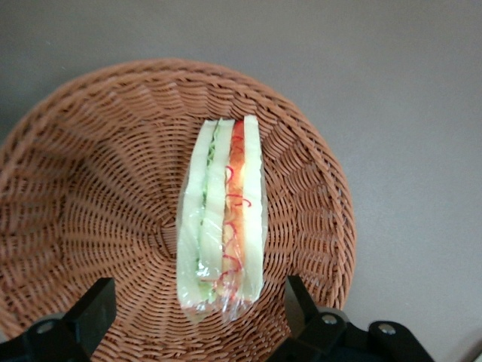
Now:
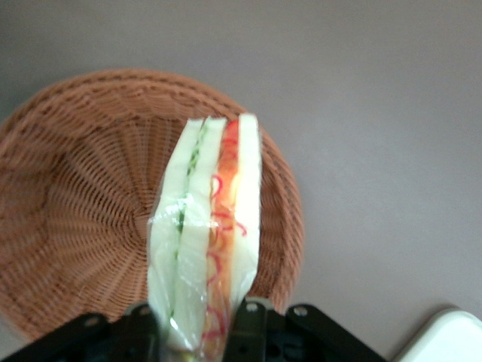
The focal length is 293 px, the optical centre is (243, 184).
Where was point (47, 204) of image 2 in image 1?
[63, 217]
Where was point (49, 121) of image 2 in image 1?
[69, 120]
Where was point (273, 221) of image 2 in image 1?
[321, 227]
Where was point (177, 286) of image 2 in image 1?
moved
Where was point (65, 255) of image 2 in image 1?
[83, 275]
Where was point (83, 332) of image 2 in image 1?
on the gripper
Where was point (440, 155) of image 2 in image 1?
out of view
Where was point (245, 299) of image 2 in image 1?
on the gripper
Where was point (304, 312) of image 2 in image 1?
on the gripper
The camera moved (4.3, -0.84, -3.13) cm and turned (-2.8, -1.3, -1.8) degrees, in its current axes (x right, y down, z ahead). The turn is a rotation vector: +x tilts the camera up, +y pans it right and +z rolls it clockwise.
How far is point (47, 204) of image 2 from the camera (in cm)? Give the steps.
Match in image 1: (63, 217)
Lens distortion: small
Without the rotation = (63, 217) rotated by (2.8, 1.3, 1.8) degrees = (72, 197)
Disparity in x = 72 - 47 = 25 px
Pixels from centre = 72 - 243 = -171 px
Depth = (focal length * move right - pixels from centre * move ahead) / disparity = (293 * 4.3 - (-171) * (-3.13)) / 25 = (1259.9 - 535.23) / 25 = 724.67 / 25 = 29.0 cm
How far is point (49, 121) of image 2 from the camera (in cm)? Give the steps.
Match in image 1: (69, 120)
Lens distortion: small
Without the rotation = (69, 120) rotated by (2.8, 1.3, 1.8) degrees = (78, 100)
Disparity in x = 78 - 49 = 29 px
Pixels from centre = 78 - 243 = -165 px
Depth = (focal length * move right - pixels from centre * move ahead) / disparity = (293 * 4.3 - (-165) * (-3.13)) / 29 = (1259.9 - 516.45) / 29 = 743.45 / 29 = 25.6 cm
